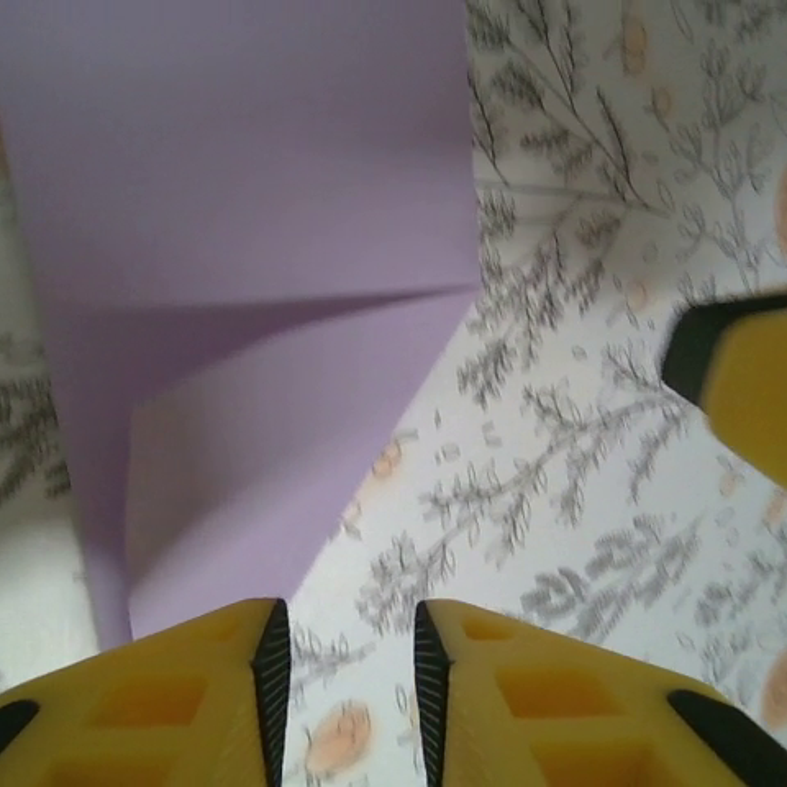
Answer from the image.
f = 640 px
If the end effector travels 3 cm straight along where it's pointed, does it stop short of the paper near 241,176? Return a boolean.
True
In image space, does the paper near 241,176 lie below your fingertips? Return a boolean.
False.
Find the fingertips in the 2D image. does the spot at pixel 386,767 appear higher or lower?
The spot at pixel 386,767 is lower in the 2D image.
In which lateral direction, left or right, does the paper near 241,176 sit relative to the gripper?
My answer: left.
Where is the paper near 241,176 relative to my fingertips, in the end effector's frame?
Shift 2.1 cm left, 5.6 cm up and 5.8 cm forward.
